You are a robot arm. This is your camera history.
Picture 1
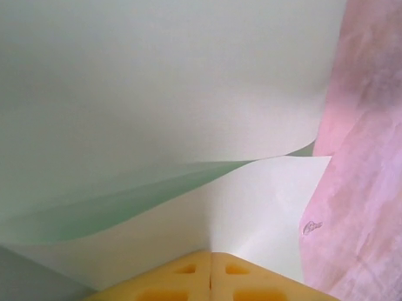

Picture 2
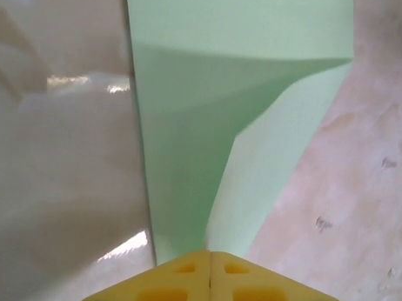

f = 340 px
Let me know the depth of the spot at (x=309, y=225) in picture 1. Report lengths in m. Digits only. 0.130
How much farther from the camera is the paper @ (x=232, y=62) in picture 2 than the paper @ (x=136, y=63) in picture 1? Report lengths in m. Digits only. 0.054
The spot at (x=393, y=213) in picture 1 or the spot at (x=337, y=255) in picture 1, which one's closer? spot at (x=337, y=255) in picture 1
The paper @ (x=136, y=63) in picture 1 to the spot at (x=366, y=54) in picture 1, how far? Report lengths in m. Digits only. 0.085
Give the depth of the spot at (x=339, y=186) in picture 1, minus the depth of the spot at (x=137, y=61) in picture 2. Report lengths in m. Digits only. 0.038
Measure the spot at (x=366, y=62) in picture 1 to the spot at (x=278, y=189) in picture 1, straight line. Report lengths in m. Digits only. 0.053
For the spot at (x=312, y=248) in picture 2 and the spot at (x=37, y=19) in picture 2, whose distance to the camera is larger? spot at (x=312, y=248) in picture 2
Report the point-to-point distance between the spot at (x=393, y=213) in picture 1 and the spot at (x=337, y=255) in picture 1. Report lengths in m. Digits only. 0.062
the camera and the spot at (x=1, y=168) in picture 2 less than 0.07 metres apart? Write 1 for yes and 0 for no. 0
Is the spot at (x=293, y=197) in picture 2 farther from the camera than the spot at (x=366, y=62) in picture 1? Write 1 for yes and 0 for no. 1
